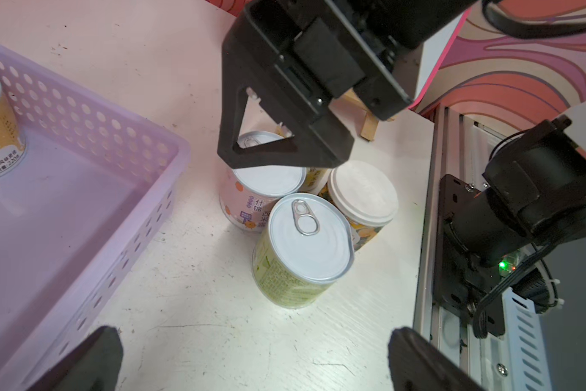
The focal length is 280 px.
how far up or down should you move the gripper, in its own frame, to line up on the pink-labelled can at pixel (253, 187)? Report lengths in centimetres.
down: 2.6 centimetres

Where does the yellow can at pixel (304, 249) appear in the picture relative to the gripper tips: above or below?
above

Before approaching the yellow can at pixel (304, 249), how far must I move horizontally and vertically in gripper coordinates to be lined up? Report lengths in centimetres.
right: 3.9 centimetres, down: 5.5 centimetres

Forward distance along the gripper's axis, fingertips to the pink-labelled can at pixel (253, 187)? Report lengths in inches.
6.0 inches

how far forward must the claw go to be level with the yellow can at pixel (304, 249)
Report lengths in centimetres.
11.2 centimetres

